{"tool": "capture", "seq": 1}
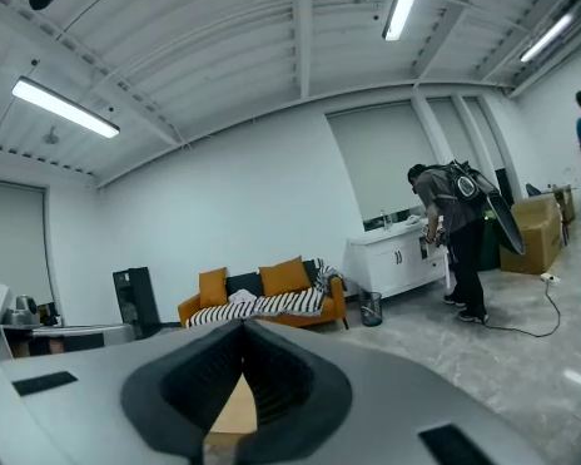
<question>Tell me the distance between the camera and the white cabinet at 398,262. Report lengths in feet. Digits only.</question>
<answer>6.2</answer>
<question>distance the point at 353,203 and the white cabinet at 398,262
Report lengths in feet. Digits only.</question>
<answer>2.9</answer>
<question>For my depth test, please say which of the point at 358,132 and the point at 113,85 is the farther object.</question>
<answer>point at 358,132</answer>
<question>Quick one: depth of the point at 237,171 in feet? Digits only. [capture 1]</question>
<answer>7.8</answer>
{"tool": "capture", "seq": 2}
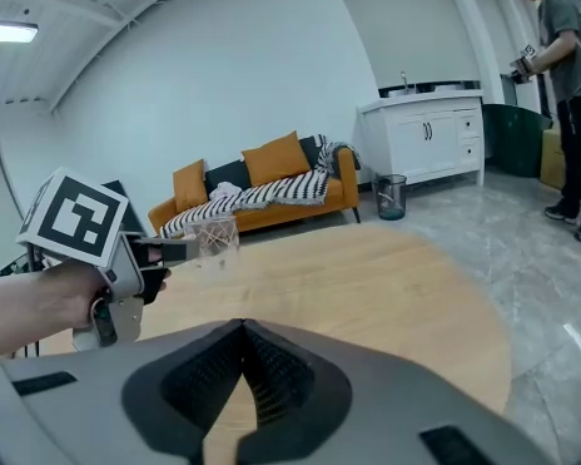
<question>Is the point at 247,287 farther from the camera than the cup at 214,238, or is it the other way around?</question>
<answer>point at 247,287</answer>
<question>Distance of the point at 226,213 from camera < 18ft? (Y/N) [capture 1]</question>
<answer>Y</answer>
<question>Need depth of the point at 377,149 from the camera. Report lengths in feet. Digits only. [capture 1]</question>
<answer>8.4</answer>
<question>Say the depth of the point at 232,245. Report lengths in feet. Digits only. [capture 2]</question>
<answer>0.9</answer>
